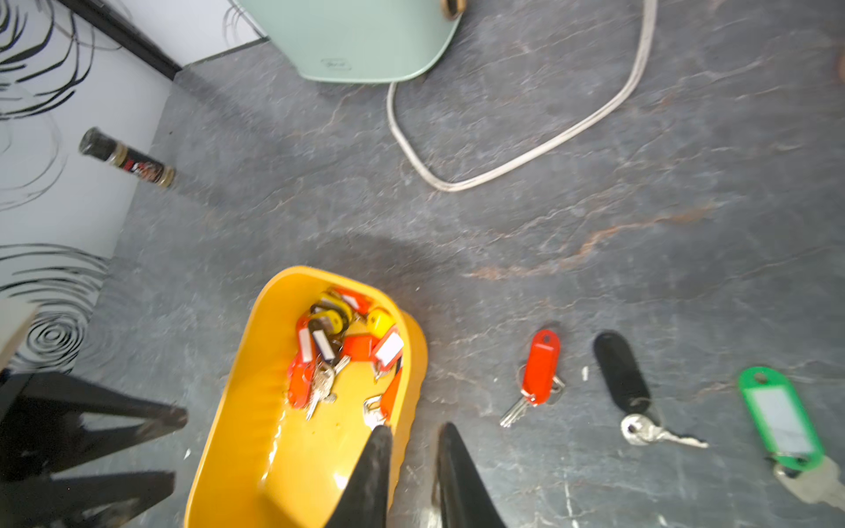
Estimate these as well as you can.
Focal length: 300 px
### Do you know how wide the black-tagged key at (614, 356) is?
0.02 m

### i need the depth for the black-tagged key at (614, 356)
0.20 m

